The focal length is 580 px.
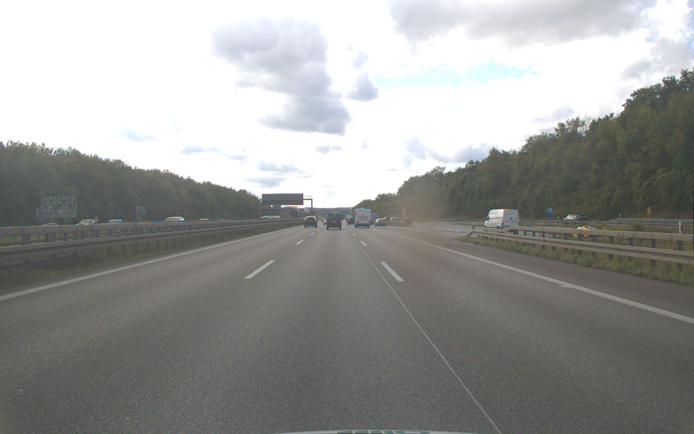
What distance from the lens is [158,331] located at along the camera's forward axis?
7718 millimetres

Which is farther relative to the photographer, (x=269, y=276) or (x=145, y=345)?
(x=269, y=276)

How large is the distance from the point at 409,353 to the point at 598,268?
14188 mm

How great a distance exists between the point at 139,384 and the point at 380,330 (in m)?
3.57

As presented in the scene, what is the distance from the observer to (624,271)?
17.3m

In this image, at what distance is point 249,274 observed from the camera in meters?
15.2

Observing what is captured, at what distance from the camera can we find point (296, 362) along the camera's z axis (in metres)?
6.10

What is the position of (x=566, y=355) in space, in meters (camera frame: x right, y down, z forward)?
(2.45, 1.55, 6.68)

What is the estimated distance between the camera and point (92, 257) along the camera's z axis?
18047mm

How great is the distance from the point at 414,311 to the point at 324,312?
149 cm

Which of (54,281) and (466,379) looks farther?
(54,281)

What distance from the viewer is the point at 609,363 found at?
248 inches

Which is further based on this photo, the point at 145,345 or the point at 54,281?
the point at 54,281

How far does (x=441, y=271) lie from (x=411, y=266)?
1.78 metres

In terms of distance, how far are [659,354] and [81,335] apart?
6.94 meters

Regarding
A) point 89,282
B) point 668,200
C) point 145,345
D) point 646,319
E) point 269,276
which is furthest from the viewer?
point 668,200

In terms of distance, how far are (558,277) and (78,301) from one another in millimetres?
11456

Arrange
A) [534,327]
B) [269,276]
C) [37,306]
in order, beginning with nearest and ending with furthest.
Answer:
[534,327] → [37,306] → [269,276]

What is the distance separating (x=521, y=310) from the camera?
9.90 meters

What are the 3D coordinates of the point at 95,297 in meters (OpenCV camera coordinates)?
(-4.74, 1.48, 10.75)

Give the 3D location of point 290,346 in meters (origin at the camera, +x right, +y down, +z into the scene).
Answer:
(-0.75, 1.51, 6.97)

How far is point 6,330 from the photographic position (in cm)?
773

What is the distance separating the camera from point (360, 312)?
9.42m
